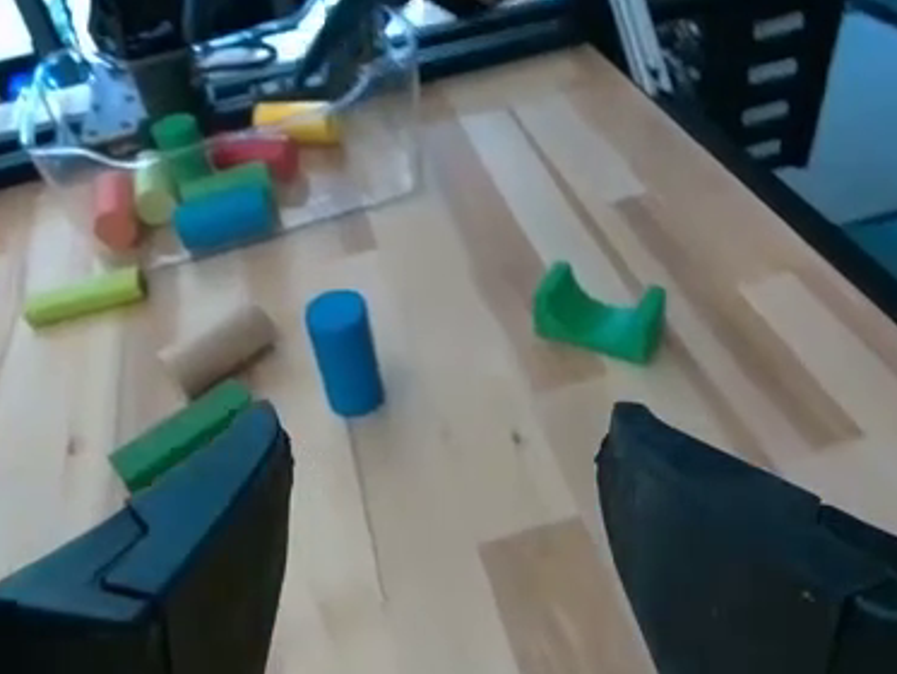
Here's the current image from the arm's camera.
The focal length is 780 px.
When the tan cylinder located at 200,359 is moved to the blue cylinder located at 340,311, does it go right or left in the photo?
Right
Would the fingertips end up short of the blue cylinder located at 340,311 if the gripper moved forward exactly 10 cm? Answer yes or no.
Yes
